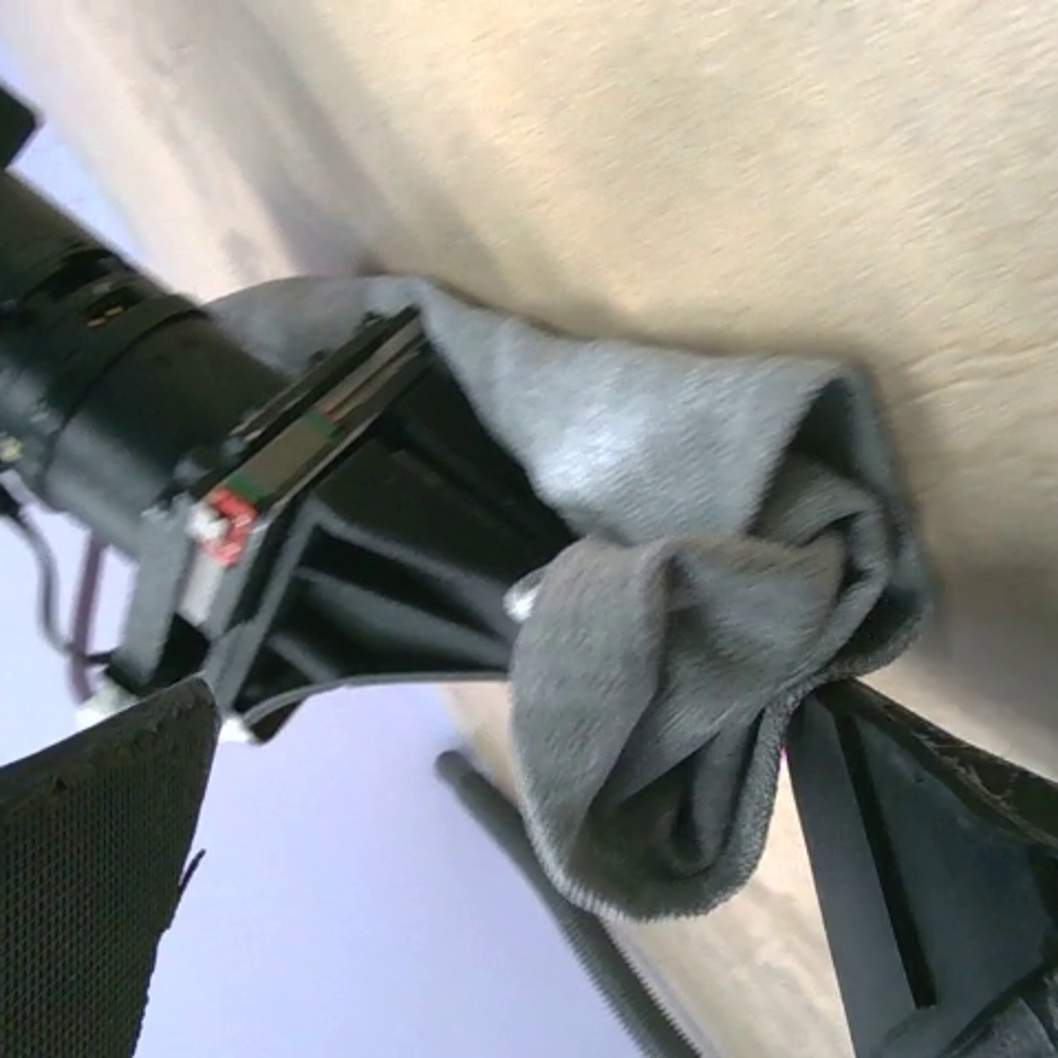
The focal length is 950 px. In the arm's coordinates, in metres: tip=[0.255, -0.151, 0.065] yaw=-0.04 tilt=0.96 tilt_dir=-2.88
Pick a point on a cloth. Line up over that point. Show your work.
Cloth: at (735, 594)
Spot straight below the gripper: (766, 525)
Offset right in the image: about 0.015 m, ignoring height (the point only appears left of the landing spot because of the viewpoint)
Offset up in the image: about 0.033 m, ignoring height (the point only appears below the landing spot because of the viewpoint)
Image right, in the arm's axes = (cos(yaw), sin(yaw)) = (cos(-0.04), sin(-0.04)) = (0.999, -0.040)
Image up, in the arm's axes = (-sin(yaw), cos(yaw)) = (0.040, 0.999)
Move = offset right * image right + offset up * image up = 0.015 * (0.999, -0.040) + 0.033 * (0.040, 0.999) = (0.016, 0.032) m
New position = tip + move = (0.255, -0.151) + (0.016, 0.032) = (0.271, -0.119) m
Distance to move = sqrt(0.016^2 + 0.032^2) = 0.036 m
Lined up to begin with (within 0.02 m)? 0.036 >= 0.02, so no
